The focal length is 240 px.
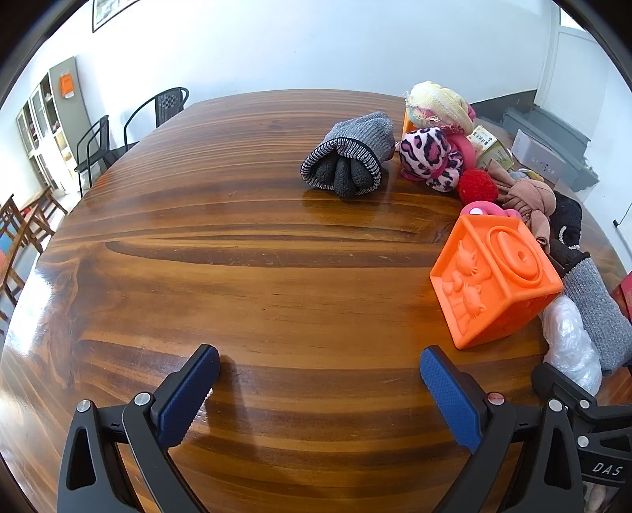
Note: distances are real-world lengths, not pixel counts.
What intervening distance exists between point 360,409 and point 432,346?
46 mm

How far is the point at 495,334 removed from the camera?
0.107 meters

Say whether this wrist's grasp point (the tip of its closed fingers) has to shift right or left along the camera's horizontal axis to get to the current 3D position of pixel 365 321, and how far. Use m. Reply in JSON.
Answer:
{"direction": "right", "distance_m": 0.025}

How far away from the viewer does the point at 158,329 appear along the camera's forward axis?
122 millimetres

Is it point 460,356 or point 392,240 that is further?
point 392,240

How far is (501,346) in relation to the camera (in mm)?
116

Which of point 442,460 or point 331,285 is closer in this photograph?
point 442,460

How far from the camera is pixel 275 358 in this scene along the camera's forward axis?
0.380ft

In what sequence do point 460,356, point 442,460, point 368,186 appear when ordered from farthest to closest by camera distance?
point 368,186 → point 460,356 → point 442,460

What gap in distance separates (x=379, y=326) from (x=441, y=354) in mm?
38

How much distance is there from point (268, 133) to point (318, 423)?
337mm

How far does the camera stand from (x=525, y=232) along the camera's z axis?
10.2 cm

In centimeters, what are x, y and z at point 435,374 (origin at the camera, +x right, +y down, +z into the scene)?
(5.1, 4.3, 9.3)

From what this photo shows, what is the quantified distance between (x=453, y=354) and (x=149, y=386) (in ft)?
0.559

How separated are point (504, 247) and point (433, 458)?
0.108m

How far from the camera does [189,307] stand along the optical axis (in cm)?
13.1

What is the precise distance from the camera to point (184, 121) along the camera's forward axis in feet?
1.247

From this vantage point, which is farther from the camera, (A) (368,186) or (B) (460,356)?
(A) (368,186)

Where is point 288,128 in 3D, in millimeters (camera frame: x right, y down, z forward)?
(-45, -214, 300)

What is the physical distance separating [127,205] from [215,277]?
0.178m

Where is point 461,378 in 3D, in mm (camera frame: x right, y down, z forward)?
(56, 40, 79)

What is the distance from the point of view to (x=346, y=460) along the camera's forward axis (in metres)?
0.086

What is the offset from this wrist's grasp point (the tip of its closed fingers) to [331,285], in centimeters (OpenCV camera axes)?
(0.7, -3.0, 1.2)

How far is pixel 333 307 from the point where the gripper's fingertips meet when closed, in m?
0.020

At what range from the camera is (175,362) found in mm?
111

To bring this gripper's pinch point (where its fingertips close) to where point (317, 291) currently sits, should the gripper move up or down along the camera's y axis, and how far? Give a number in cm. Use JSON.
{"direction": "up", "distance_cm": 2.7}

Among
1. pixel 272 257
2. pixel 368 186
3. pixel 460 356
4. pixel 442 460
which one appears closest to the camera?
pixel 442 460
